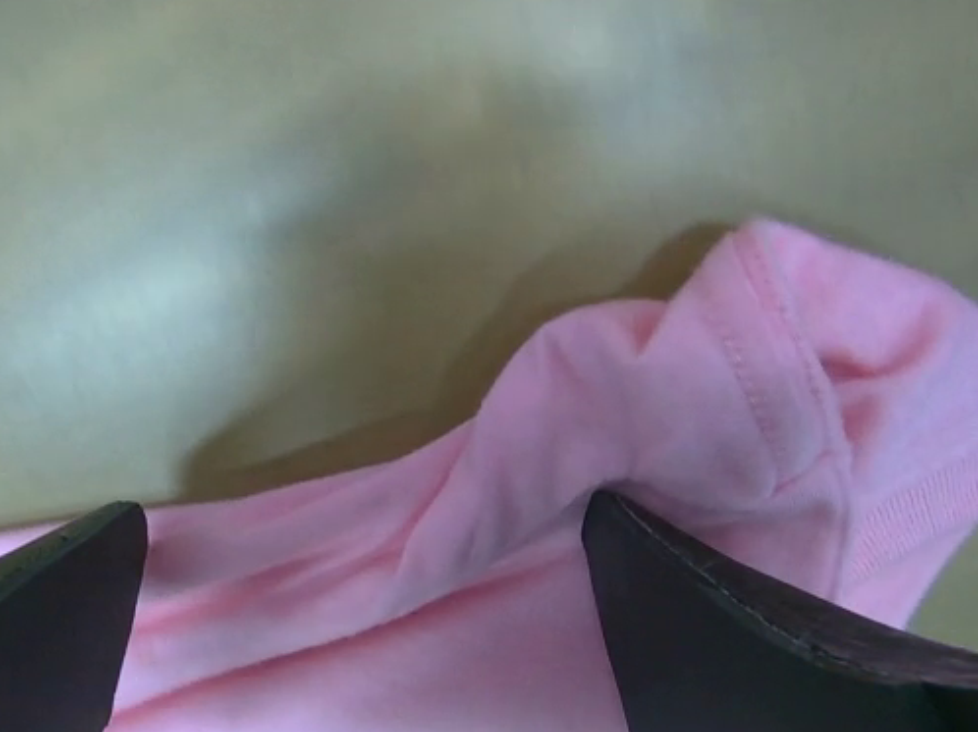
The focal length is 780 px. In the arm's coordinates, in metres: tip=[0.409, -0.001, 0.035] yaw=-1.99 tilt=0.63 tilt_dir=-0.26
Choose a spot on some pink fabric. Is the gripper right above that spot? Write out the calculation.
Pink fabric: pixel (368, 693)
Where the gripper would land: (363, 515)
Error right in the picture ≈ 0.001 m
Error up in the picture ≈ -0.036 m
Picture right, in the arm's axes = (cos(yaw), sin(yaw)) = (cos(-1.99), sin(-1.99)) = (-0.407, -0.913)
Picture up, in the arm's axes = (-sin(yaw), cos(yaw)) = (0.913, -0.407)
Move = error right × picture right + error up × picture up = 0.001 × (-0.407, -0.913) + (-0.036) × (0.913, -0.407) = (-0.033, 0.014) m
Goal = tip + move = (0.409, -0.001) + (-0.033, 0.014) = (0.376, 0.013) m
Length of the move = √((-0.033)² + 0.014²) = 0.036 m
Lined up (within 0.02 m)? 0.036 ≥ 0.02, so no
